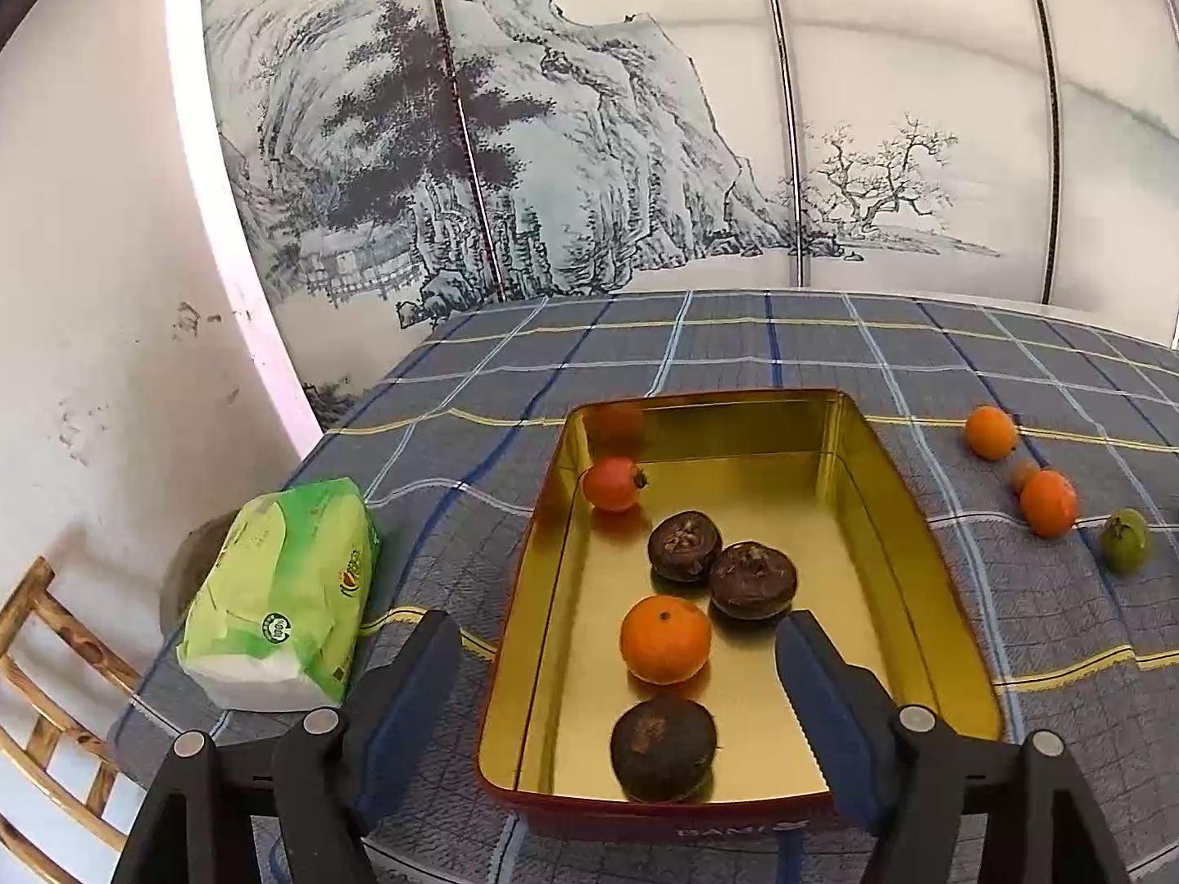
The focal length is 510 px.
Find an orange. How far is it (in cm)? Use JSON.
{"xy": [664, 643], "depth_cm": 19.3}
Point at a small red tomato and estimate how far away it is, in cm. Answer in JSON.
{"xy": [614, 480], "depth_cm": 28.6}
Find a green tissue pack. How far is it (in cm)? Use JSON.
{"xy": [274, 617], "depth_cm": 20.2}
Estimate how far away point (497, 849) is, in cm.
15.1
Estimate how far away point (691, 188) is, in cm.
66.9
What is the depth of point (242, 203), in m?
0.64
